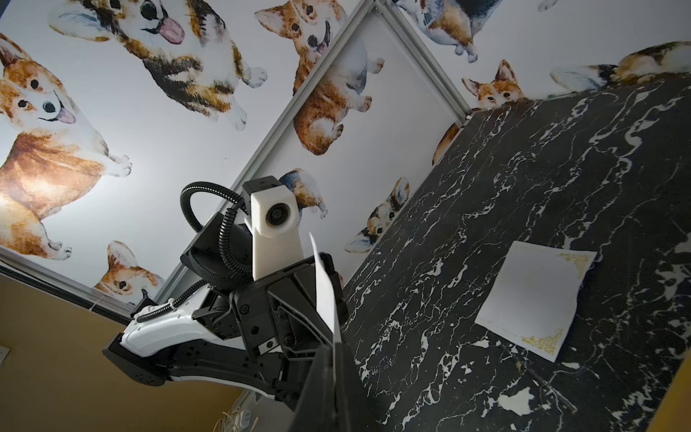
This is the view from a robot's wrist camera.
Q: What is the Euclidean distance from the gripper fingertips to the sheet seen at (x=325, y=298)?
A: I'd put it at 79 millimetres.
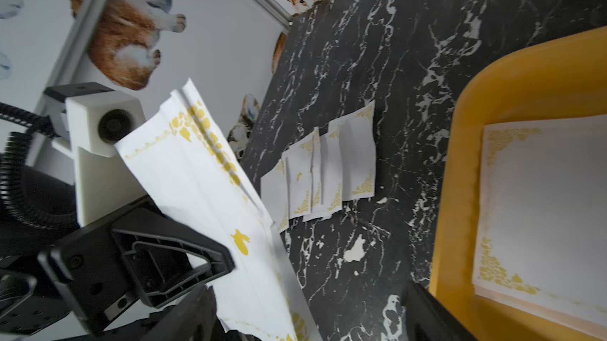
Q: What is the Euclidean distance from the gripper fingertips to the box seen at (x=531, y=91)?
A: I'd put it at 258 millimetres.
